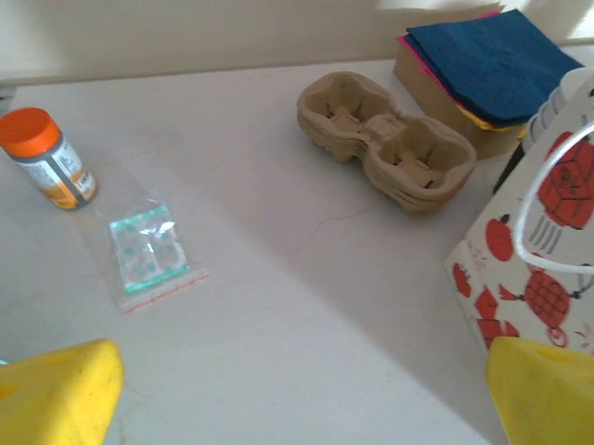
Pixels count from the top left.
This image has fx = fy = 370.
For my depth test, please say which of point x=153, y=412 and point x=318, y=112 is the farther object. Point x=318, y=112.
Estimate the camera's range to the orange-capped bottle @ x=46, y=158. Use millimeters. About 356 mm.
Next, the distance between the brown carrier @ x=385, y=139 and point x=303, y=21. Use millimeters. About 272 mm.
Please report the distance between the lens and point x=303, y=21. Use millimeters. About 552 mm.
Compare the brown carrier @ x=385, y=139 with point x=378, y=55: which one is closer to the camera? The brown carrier @ x=385, y=139.
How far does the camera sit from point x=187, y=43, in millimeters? About 550 mm.
